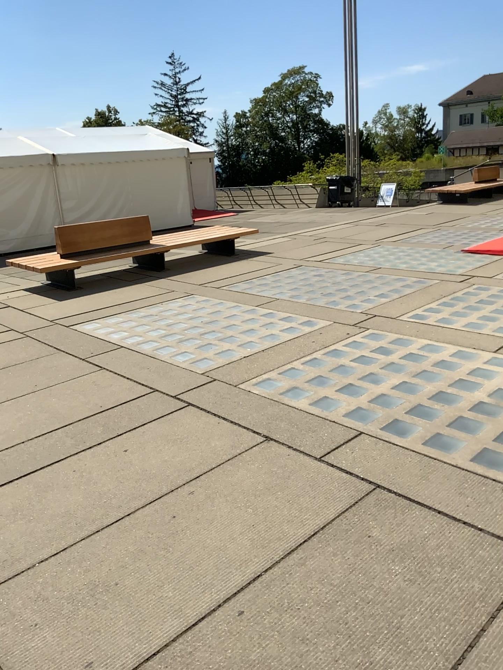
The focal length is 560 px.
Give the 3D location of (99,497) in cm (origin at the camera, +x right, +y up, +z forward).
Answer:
(-75, -84, 276)

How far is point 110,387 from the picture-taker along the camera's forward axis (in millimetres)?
4145

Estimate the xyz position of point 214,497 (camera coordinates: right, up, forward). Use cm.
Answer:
(-17, -82, 269)

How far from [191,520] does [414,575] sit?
0.98m

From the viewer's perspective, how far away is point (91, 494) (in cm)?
279

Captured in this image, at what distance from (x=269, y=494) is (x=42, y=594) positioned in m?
1.07

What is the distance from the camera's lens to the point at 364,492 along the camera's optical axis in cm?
265

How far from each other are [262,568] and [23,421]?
6.97 ft

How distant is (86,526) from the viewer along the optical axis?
255 centimetres

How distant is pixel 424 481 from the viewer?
265cm

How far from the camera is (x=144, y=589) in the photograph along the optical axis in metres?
2.13

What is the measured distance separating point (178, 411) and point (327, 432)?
3.38ft

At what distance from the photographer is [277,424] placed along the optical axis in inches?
132

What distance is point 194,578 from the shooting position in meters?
2.17

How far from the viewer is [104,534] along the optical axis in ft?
8.14

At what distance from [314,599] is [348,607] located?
125 mm

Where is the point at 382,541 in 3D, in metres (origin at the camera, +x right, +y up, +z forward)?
(0.55, -0.89, 2.31)

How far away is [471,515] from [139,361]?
2938mm
